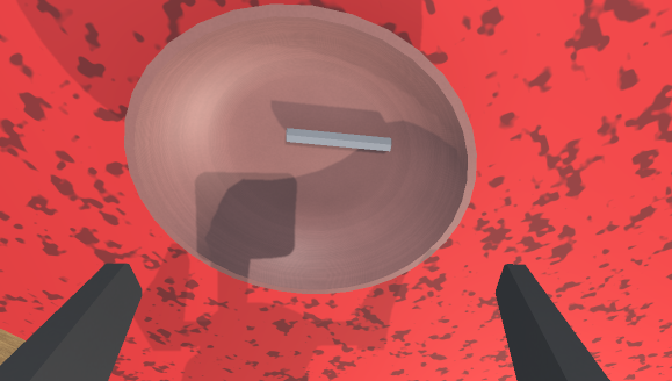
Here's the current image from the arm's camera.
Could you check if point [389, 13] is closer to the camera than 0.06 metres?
No.
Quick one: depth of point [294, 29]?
Around 0.120 metres.
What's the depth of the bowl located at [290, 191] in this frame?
Around 0.172 metres.
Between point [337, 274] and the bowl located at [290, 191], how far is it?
Around 0.043 metres.
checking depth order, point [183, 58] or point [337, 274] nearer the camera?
Point [183, 58].
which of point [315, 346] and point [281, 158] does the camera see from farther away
Point [315, 346].
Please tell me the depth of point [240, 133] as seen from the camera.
Around 0.156 metres.
